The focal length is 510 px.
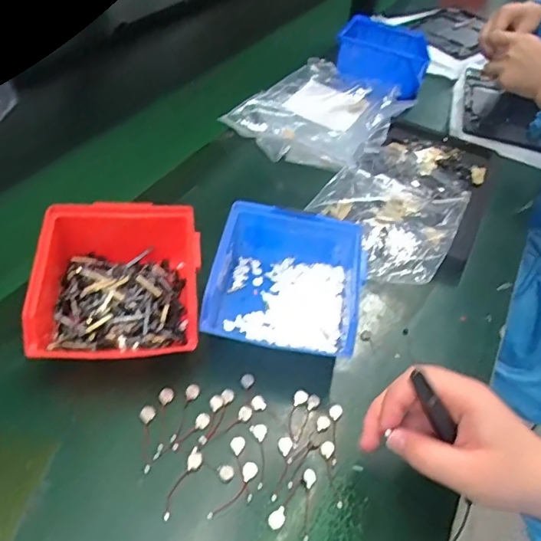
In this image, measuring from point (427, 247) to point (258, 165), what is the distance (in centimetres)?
25.2

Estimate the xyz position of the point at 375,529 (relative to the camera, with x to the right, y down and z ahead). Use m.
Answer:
(0.071, 0.175, 0.343)

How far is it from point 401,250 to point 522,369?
46.1 cm

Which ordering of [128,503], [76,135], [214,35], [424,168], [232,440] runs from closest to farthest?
1. [128,503]
2. [232,440]
3. [424,168]
4. [214,35]
5. [76,135]

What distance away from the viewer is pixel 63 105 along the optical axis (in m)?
1.367

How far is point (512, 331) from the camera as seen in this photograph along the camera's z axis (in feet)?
2.659

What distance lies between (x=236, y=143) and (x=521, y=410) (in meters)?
0.653

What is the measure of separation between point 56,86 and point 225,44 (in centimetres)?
47.0

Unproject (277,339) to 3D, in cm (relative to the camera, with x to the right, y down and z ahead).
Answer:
(0.6, 6.0, 43.7)

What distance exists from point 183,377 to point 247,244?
14.9 cm

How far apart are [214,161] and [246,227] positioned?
21.8 centimetres

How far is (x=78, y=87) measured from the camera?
1362 mm

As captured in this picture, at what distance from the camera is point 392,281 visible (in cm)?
49.9

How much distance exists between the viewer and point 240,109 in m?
0.677

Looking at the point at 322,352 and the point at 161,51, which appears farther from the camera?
the point at 161,51

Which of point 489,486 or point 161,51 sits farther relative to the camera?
point 161,51

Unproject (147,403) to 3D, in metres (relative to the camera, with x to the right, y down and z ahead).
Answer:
(-0.092, 0.100, 0.381)

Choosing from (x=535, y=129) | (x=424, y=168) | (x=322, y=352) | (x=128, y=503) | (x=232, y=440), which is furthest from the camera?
(x=535, y=129)

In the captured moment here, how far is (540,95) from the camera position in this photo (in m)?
0.632

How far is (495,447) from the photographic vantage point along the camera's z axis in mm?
292

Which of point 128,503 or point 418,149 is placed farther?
point 418,149

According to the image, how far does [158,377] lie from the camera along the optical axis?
0.396 metres

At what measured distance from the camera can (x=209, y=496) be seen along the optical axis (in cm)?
34.2
